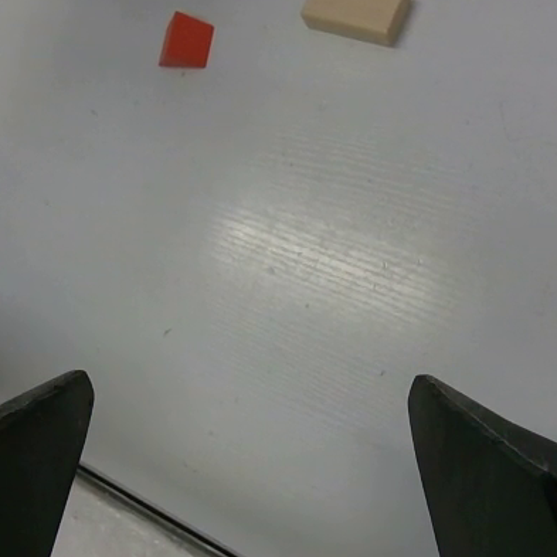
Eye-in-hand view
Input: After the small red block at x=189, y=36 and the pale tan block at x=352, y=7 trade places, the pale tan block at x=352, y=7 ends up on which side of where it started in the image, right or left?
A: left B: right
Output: A: left
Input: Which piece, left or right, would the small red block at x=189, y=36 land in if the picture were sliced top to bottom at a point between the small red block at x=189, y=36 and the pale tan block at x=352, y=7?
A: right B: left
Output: B: left
